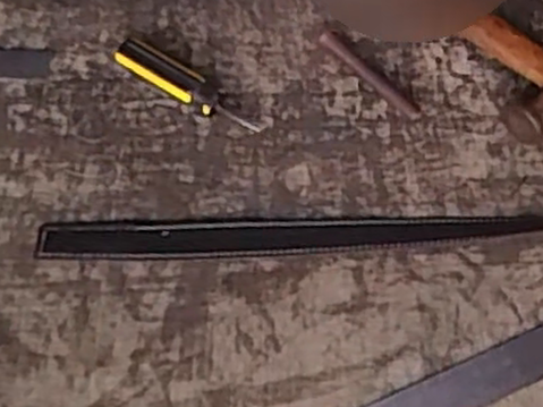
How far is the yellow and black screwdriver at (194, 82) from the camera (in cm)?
59.1
